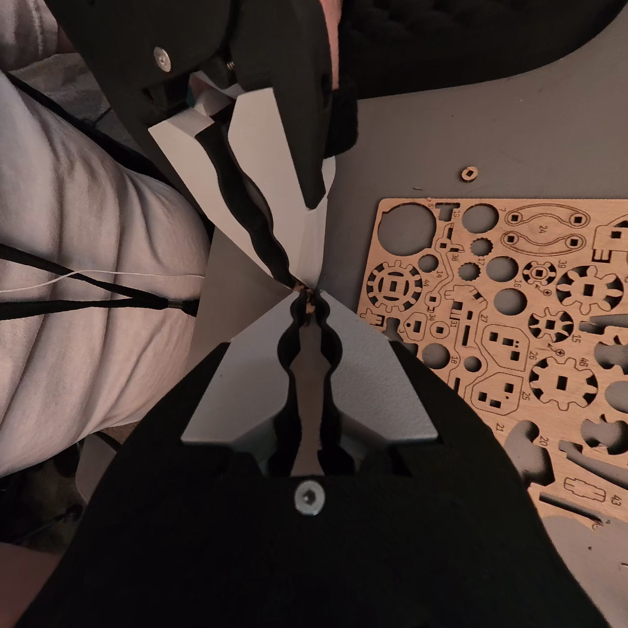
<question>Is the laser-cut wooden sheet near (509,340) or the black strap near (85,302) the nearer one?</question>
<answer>The laser-cut wooden sheet sits closer.</answer>
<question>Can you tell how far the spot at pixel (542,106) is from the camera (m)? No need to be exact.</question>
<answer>The spot at pixel (542,106) sits about 0.13 metres away.</answer>
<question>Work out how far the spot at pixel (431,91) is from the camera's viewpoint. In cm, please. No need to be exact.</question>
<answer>It's roughly 15 centimetres from the lens.</answer>
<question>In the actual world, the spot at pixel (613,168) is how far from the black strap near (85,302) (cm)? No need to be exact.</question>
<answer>It's about 35 centimetres.</answer>
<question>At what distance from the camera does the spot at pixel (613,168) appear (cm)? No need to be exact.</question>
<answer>Estimated at 12 centimetres.</answer>
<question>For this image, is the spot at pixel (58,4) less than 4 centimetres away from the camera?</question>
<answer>Nope.</answer>
